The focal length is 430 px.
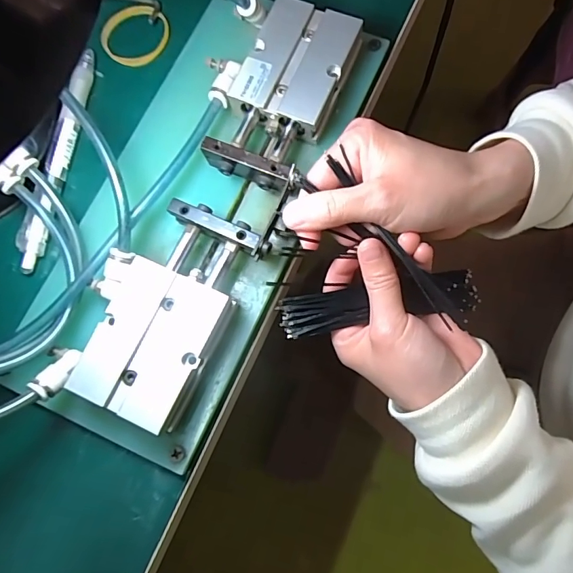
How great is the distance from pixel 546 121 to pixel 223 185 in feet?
0.625

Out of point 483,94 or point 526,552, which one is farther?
point 483,94

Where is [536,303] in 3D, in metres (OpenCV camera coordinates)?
(0.282, 0.019, 0.456)

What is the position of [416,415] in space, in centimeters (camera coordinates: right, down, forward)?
(6.9, 6.8, 22.0)

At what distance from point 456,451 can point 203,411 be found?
134mm

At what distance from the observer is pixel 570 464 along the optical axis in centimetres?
20.9

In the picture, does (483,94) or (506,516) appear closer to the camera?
(506,516)

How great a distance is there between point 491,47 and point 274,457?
1.391 meters

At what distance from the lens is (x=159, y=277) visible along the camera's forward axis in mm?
228

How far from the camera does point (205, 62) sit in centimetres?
26.4

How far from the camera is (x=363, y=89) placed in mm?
261

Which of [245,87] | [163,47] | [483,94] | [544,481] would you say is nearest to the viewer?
[544,481]

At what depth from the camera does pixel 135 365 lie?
0.222 metres

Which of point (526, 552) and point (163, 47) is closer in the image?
point (526, 552)

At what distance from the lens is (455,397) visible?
0.212 m

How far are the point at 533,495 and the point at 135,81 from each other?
336mm

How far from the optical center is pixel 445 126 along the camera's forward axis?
100.1cm

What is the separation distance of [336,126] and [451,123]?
2.915 feet

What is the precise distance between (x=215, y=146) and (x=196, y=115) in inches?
1.27

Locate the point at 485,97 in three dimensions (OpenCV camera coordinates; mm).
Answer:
(479, -453, 985)

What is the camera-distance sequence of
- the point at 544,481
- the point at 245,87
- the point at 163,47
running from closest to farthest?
the point at 544,481 < the point at 245,87 < the point at 163,47

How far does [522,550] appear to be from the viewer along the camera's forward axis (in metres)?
0.217

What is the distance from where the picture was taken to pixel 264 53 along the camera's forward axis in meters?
0.250
